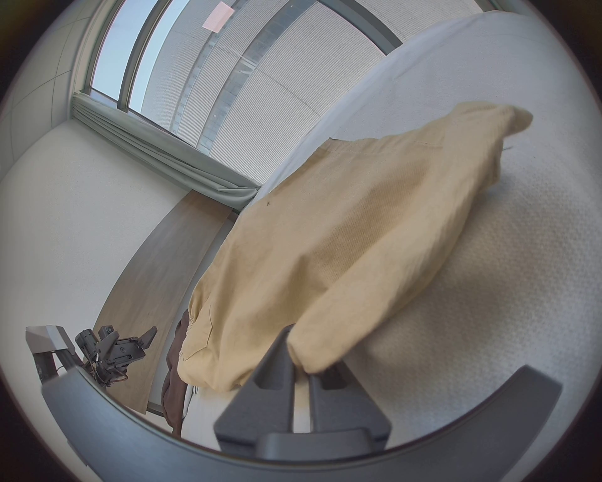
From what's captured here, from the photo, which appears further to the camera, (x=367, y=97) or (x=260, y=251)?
(x=367, y=97)

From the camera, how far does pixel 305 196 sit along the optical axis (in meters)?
0.173

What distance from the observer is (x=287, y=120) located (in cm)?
89.9

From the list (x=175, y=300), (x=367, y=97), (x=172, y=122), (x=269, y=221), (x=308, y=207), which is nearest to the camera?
(x=308, y=207)

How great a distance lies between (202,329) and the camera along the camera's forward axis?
0.569 ft

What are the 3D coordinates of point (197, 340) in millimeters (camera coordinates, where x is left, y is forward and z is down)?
(133, 172, 128)

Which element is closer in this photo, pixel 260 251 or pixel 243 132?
pixel 260 251

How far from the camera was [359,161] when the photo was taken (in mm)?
130

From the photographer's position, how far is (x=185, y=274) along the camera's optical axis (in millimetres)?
848

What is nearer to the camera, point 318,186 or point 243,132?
point 318,186

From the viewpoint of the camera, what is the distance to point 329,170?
0.538 ft

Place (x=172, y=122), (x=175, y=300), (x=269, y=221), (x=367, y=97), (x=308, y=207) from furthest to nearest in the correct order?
(x=172, y=122) > (x=175, y=300) > (x=367, y=97) > (x=269, y=221) > (x=308, y=207)

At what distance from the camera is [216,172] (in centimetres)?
104.6

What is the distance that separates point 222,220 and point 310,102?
1.034 m

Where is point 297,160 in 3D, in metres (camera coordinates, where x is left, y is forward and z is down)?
(0.007, 0.503, -0.268)

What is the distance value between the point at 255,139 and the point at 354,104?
2.941 ft

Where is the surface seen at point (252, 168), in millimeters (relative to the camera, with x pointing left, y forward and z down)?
(365, 1168, -560)

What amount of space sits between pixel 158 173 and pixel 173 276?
2.883ft

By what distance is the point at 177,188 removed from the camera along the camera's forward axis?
1087mm

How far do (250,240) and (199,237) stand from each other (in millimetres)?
1032

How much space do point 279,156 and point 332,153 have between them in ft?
3.453

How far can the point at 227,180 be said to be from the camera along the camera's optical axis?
109.7 centimetres

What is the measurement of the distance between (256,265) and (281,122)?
1.090 meters
